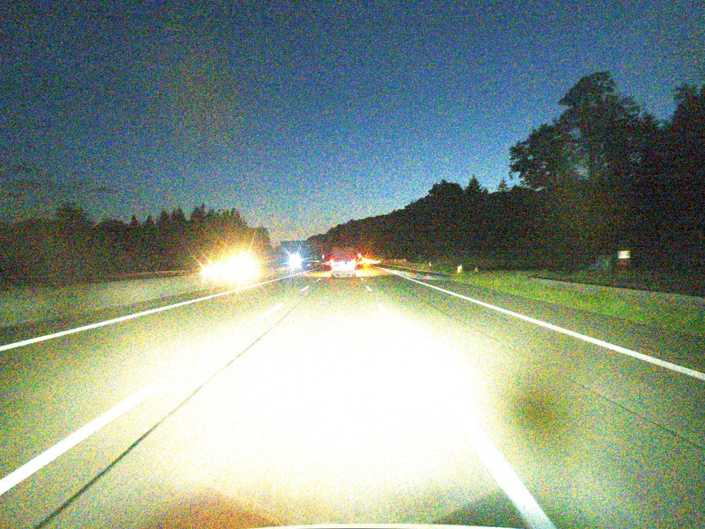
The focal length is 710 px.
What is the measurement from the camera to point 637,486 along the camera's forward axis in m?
5.04

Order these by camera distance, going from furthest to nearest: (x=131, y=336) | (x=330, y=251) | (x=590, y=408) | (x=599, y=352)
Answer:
(x=330, y=251) > (x=131, y=336) > (x=599, y=352) > (x=590, y=408)

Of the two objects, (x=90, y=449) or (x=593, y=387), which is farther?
(x=593, y=387)

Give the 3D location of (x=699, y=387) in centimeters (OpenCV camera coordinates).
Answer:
(448, 151, 918)

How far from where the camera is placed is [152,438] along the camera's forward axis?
6.25 metres

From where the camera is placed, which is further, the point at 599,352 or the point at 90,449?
the point at 599,352

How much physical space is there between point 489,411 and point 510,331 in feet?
29.9

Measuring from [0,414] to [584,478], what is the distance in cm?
570

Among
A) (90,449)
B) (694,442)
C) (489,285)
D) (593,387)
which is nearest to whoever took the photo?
(90,449)

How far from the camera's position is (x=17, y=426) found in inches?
263

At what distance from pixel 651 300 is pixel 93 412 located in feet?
54.3

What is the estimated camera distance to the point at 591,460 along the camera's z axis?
5.73 m

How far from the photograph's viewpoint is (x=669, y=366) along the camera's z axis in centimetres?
1093

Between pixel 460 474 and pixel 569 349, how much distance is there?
840 cm

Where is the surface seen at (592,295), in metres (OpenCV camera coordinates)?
(8.45, 1.05, 25.08)

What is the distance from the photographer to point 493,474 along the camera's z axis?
5369 millimetres

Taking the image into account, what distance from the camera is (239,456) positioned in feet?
18.8

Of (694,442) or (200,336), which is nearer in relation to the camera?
(694,442)

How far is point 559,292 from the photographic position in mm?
27144

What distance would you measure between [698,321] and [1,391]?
14.5m

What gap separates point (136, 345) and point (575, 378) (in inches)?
309

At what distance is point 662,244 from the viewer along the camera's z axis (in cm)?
5443

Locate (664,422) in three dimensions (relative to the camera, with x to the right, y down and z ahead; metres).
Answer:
(3.11, 1.50, 7.09)
